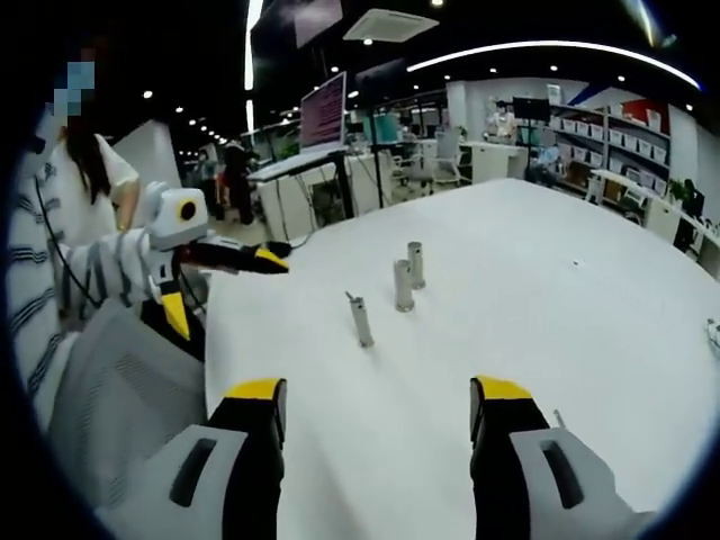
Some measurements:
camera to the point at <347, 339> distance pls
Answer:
270 millimeters.
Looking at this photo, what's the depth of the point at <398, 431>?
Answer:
170 millimeters.
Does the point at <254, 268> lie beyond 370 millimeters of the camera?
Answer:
No.
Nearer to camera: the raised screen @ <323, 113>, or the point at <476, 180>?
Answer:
The raised screen @ <323, 113>.
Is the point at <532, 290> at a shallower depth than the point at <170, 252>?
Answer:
No.
